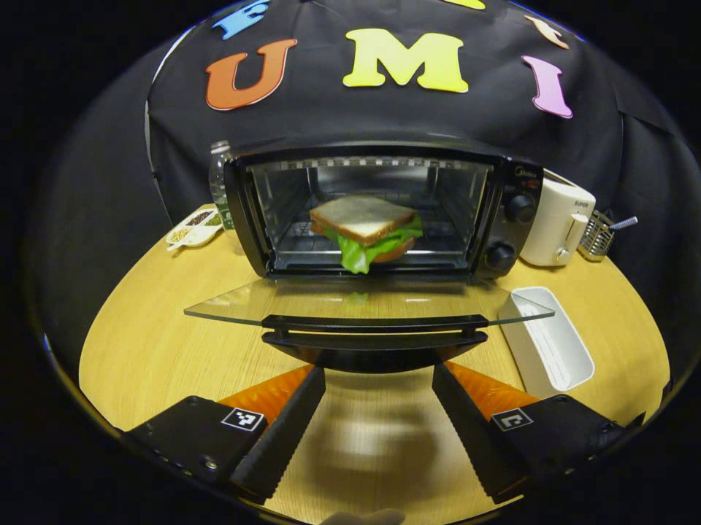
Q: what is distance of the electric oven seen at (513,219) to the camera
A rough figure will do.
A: 186 mm.
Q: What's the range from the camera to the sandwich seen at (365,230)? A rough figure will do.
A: 239 mm.
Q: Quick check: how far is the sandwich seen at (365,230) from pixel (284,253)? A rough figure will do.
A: 119 mm.
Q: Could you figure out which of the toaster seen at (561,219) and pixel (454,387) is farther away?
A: The toaster seen at (561,219).
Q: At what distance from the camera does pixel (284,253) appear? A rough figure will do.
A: 295 mm.
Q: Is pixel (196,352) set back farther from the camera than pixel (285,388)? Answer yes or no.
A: Yes.
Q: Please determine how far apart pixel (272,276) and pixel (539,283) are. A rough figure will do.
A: 382 mm.
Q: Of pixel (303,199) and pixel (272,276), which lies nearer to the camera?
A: Pixel (272,276).
